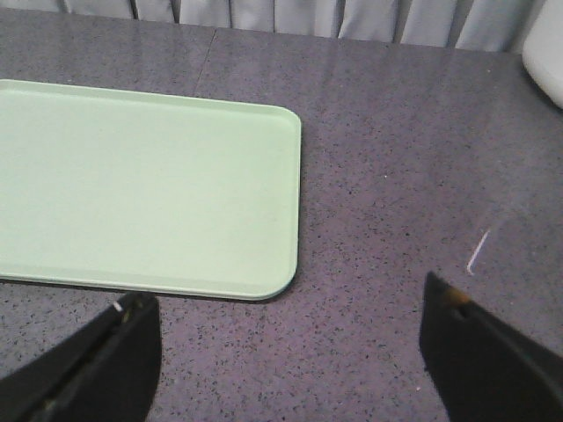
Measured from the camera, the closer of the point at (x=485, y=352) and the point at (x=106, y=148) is the point at (x=485, y=352).
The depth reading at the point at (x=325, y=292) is 34.3 centimeters.
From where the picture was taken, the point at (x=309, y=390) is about 28.8 centimeters away.
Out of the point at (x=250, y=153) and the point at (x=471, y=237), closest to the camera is the point at (x=471, y=237).
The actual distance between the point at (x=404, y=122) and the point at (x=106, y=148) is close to 33.9 centimeters.
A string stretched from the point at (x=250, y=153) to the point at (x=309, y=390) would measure 25.0 centimeters.
